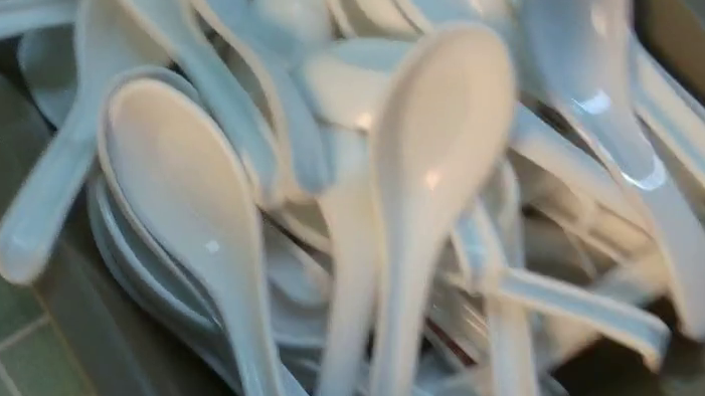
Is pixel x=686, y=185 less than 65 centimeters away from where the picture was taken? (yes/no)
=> yes
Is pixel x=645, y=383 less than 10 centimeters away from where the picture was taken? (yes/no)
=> no
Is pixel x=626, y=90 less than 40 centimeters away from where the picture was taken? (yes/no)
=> yes
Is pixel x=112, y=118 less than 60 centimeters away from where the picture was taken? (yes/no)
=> yes
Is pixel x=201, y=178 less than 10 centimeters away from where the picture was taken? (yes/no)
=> no
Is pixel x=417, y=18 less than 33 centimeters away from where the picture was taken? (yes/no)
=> yes
